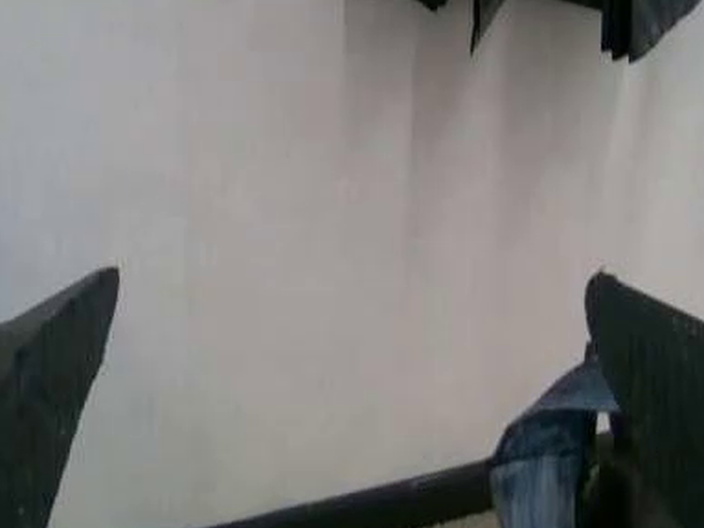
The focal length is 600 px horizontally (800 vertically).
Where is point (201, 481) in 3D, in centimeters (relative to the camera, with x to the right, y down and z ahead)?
(-12.9, 13.9, 49.4)

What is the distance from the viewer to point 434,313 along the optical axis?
50.8cm

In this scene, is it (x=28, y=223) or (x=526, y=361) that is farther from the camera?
(x=526, y=361)

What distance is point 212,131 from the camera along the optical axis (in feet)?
1.23

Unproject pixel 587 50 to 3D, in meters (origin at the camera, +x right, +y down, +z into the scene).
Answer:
(0.170, -0.116, 0.453)

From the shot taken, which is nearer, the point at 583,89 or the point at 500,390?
the point at 583,89

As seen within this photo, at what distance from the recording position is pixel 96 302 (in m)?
0.11

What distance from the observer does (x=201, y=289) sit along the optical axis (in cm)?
41.8

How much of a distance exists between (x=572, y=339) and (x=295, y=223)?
307 millimetres

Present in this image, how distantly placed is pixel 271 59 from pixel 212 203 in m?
0.08

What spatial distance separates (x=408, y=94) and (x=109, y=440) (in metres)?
0.30

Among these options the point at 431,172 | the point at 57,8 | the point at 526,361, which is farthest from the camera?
the point at 526,361

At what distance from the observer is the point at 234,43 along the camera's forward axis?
0.36 metres

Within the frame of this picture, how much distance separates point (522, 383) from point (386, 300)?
18.4 centimetres

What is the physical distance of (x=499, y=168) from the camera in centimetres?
46.8

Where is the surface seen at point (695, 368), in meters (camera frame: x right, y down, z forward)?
(0.054, 0.013, 0.098)

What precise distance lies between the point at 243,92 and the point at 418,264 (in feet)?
0.59

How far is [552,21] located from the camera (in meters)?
0.43

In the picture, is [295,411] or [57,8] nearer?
[57,8]

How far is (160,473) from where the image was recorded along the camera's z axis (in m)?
0.48

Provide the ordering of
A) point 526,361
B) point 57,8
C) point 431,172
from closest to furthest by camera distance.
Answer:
point 57,8 → point 431,172 → point 526,361

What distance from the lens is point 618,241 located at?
1.805 ft

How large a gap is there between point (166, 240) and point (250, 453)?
6.95 inches
